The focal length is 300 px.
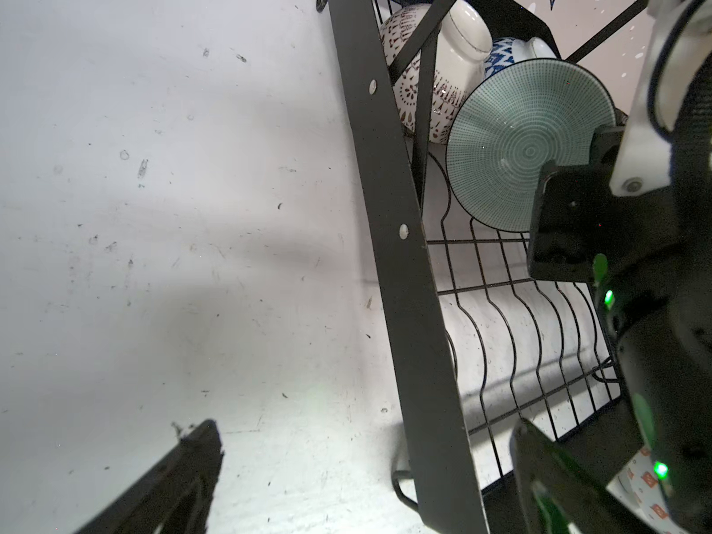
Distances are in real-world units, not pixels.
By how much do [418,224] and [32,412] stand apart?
0.618 ft

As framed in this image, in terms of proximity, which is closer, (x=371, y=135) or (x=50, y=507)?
(x=50, y=507)

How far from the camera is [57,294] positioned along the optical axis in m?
0.143

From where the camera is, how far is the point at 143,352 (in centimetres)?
15.3

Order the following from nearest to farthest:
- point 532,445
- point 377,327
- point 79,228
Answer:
point 532,445 → point 79,228 → point 377,327

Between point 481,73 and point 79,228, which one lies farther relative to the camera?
point 481,73

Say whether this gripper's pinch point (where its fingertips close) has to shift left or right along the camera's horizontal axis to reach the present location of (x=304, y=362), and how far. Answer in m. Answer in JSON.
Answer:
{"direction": "left", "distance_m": 0.033}

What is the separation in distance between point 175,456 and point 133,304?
104mm

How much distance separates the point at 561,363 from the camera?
0.931 feet

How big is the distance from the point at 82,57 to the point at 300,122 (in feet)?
0.416

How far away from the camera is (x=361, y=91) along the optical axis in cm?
20.3

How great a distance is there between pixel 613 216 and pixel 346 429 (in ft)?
0.578

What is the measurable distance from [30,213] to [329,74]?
0.215 m

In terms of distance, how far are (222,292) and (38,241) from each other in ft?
0.270

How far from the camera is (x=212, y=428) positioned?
0.093 meters

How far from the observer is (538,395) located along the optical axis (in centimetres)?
26.7

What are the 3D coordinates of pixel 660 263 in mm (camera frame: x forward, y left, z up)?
(101, -105, 1)

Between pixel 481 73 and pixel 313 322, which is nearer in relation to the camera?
pixel 313 322

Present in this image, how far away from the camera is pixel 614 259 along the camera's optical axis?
12.2cm

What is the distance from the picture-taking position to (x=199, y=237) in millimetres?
177

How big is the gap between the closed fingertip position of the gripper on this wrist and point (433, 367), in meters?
0.069

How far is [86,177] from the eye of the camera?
0.159 metres

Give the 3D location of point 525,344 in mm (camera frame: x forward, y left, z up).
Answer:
(274, -157, -66)

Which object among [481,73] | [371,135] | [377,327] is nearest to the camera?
[371,135]

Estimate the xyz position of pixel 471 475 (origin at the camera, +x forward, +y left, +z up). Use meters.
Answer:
(0.135, -0.052, -0.087)

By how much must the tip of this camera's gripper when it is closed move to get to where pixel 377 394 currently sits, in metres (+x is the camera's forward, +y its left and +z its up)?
(0.107, -0.012, -0.031)

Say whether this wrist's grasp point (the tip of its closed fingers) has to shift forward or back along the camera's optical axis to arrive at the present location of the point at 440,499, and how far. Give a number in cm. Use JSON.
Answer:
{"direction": "forward", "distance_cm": 5.7}
